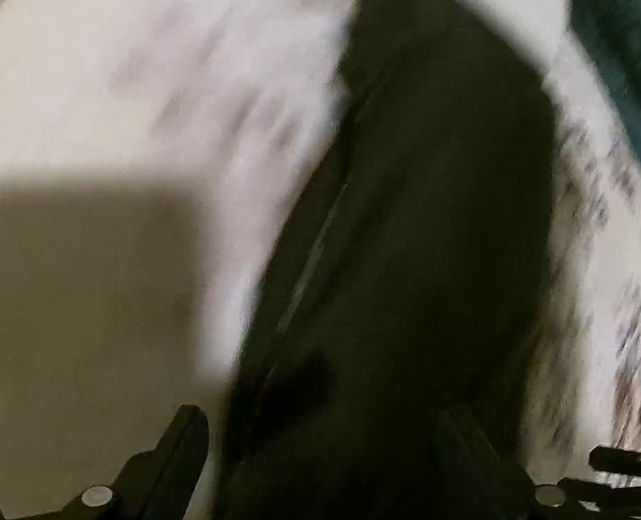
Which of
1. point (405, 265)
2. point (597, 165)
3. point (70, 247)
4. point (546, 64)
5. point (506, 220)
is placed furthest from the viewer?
point (597, 165)

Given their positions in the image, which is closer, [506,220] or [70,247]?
[70,247]

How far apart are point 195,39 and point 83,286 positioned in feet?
0.463

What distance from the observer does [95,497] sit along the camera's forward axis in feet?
0.210

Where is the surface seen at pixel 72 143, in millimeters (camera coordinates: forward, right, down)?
(162, -109, -54)

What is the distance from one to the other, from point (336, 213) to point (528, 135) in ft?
0.842

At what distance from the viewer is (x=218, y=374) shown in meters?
0.189

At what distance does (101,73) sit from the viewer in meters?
0.172

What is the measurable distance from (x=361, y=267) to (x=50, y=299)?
0.159m

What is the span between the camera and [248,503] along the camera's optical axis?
18.1 centimetres

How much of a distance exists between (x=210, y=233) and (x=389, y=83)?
0.539ft

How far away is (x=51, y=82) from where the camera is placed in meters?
0.157

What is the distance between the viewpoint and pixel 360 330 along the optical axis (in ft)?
0.747

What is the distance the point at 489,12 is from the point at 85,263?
17.22 inches

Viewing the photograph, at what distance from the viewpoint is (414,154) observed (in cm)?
27.1

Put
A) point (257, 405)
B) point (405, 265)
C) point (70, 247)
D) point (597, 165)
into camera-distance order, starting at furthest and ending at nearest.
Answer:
point (597, 165), point (405, 265), point (257, 405), point (70, 247)

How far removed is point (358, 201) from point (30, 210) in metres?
0.171

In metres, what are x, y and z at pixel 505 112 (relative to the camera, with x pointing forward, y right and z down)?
(0.351, 0.169, -0.139)

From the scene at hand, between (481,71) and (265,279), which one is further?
(481,71)

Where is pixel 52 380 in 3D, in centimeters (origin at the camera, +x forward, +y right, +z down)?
(14.6, -11.1, 4.8)

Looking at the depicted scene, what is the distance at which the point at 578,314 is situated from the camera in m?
0.427

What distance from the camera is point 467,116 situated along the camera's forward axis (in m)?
0.315

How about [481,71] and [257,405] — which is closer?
[257,405]
